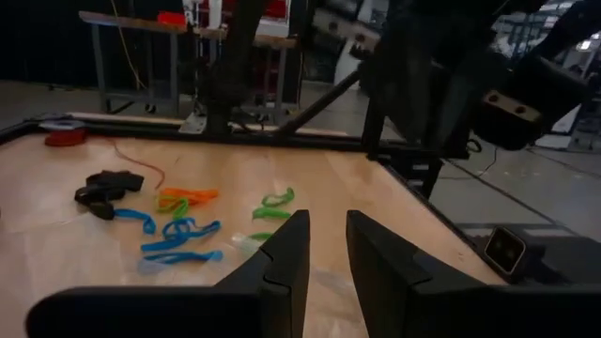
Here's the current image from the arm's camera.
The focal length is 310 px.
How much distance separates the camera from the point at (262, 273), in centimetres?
6.3 centimetres or so.
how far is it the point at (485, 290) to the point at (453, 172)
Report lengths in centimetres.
That's roughly 307.7 centimetres.
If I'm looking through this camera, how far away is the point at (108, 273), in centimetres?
Around 28.4 centimetres.
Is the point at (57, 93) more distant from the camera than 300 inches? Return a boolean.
false
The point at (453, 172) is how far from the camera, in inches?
I'd say 110.1 inches.
